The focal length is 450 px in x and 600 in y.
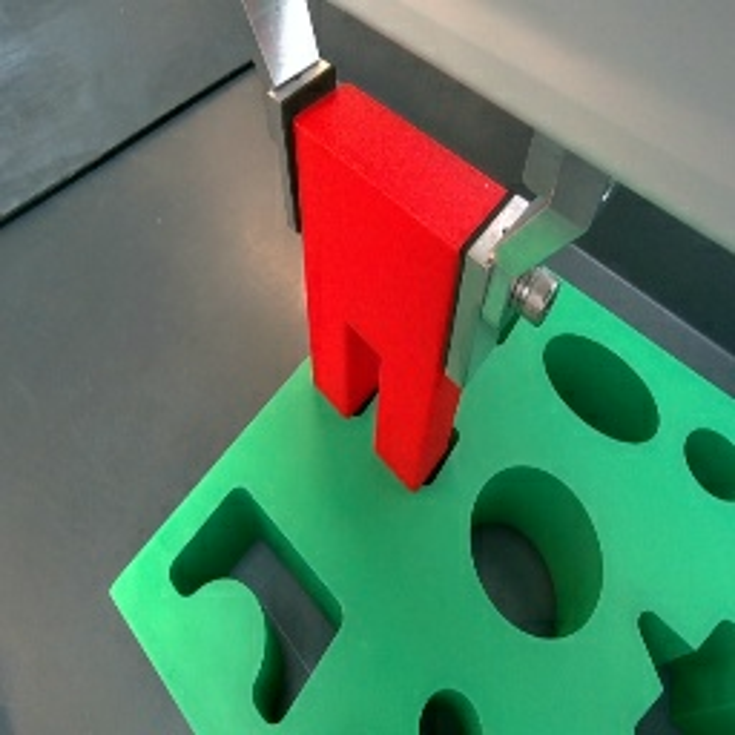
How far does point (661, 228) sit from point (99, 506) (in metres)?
0.353

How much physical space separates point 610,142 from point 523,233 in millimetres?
31

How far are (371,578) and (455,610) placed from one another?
0.032 metres

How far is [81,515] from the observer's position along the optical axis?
23.1 centimetres

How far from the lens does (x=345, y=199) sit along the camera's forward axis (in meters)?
0.126

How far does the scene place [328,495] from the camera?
0.186 meters

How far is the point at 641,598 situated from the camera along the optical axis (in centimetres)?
16.8

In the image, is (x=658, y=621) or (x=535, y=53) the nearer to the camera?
(x=535, y=53)

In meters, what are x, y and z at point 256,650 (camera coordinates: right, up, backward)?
(-0.037, -0.076, -0.160)

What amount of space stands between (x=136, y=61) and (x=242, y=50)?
3.79 inches

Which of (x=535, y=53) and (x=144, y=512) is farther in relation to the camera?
(x=144, y=512)

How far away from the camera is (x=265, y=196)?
34.3 cm

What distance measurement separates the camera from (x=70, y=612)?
0.210m

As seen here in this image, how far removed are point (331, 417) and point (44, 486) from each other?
163 mm

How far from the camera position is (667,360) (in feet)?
0.712

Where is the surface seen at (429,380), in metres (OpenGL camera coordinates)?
(0.022, -0.003, -0.138)

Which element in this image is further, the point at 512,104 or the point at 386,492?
the point at 386,492

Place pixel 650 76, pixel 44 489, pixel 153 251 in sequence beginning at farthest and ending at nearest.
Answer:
pixel 153 251, pixel 44 489, pixel 650 76

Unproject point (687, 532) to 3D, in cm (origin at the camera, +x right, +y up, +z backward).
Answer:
(13.3, -5.0, -18.0)

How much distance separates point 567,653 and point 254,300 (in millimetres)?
228

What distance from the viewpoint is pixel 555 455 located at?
19.4cm

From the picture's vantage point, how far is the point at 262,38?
0.121 meters

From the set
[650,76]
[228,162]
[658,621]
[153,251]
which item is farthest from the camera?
[228,162]
